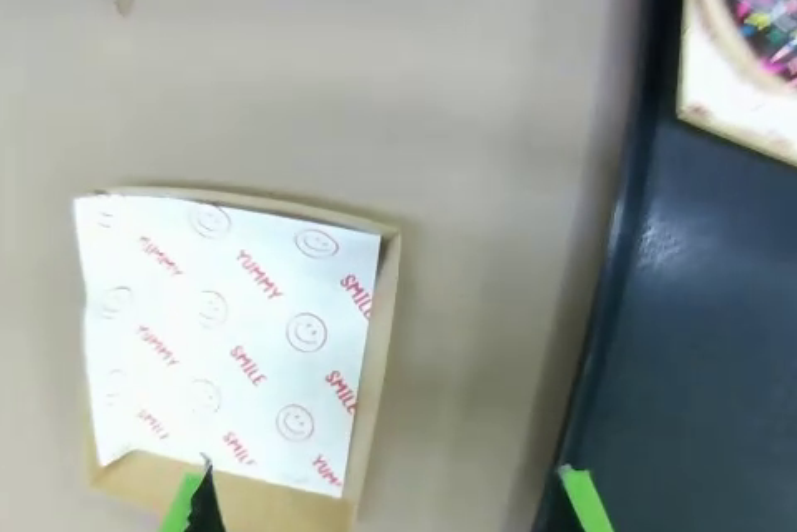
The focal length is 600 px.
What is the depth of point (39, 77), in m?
0.249
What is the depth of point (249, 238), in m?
0.241
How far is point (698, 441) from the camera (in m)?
0.244
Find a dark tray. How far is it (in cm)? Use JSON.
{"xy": [734, 421], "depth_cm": 23.9}
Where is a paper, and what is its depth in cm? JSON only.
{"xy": [226, 315], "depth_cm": 26.1}
